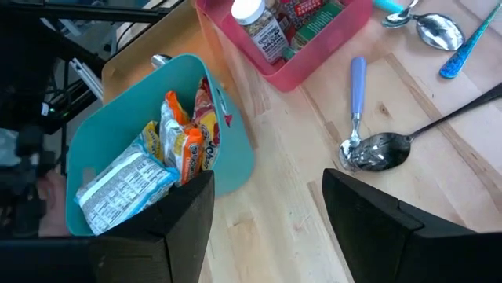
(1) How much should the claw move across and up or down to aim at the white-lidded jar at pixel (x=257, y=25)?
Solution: 0.1 cm to the left; 7.9 cm up.
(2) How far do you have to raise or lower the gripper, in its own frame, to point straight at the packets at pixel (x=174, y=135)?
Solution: 5.7 cm down.
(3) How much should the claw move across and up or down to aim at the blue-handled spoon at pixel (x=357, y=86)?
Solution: 13.2 cm to the right; 0.3 cm up.
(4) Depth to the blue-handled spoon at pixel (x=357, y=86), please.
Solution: Approximately 33.9 cm.
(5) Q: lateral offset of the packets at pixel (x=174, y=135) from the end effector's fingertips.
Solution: 11.0 cm to the left.
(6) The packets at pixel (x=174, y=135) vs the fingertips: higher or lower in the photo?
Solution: Higher.
